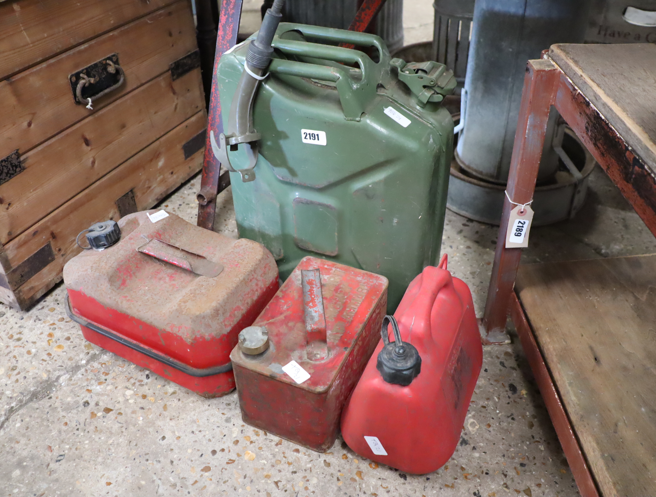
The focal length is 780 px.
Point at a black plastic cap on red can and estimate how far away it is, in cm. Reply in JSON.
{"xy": [397, 357], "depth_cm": 93.6}
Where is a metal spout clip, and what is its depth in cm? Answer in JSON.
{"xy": [226, 160], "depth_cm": 115.0}
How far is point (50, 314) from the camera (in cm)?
128.2
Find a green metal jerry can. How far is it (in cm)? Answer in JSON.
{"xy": [342, 155], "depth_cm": 109.3}
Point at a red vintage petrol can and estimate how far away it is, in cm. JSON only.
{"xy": [424, 385], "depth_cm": 94.9}
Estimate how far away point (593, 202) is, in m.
1.532
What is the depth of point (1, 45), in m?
1.126
